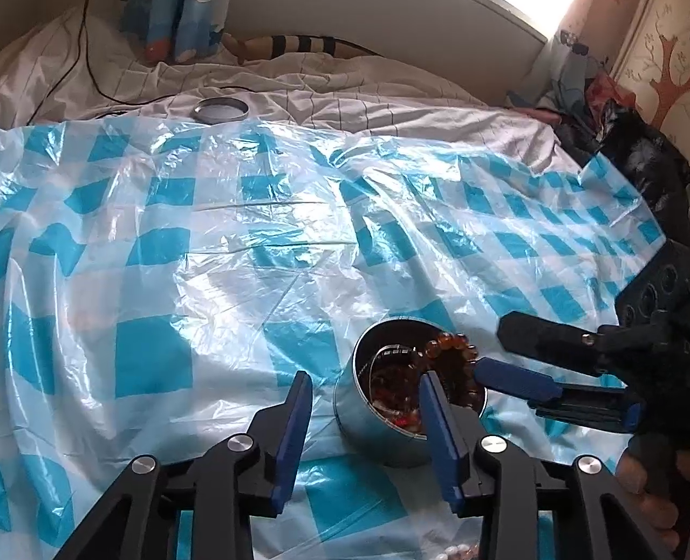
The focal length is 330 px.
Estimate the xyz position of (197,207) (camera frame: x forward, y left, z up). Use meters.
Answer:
(0.323, 0.157, 0.078)

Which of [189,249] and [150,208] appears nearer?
[189,249]

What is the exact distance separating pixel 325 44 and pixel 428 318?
2.826 feet

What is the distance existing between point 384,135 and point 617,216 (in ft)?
2.003

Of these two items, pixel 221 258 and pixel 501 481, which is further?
pixel 221 258

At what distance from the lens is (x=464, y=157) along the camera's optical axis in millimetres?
539

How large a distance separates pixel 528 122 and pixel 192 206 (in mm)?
939

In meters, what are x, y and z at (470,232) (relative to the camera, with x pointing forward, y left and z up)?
(0.405, -0.160, 0.063)

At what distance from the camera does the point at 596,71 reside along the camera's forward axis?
836 millimetres

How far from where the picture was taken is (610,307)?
0.394m

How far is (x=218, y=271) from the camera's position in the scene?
256 millimetres

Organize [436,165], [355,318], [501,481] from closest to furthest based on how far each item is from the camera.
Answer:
[501,481] < [355,318] < [436,165]

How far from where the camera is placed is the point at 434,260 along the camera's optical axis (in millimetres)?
339

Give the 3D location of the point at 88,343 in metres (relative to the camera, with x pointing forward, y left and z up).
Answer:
(0.176, 0.178, -0.041)

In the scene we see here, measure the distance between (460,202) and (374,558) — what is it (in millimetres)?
446

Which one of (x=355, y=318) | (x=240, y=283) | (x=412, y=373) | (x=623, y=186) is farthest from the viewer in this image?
(x=623, y=186)

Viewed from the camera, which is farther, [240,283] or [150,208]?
[150,208]

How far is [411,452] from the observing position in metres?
0.180

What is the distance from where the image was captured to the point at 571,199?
2.141 feet

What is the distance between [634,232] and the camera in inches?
22.73

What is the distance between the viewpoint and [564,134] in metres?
0.850

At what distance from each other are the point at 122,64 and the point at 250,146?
0.409m

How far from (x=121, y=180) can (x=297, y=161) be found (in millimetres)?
234
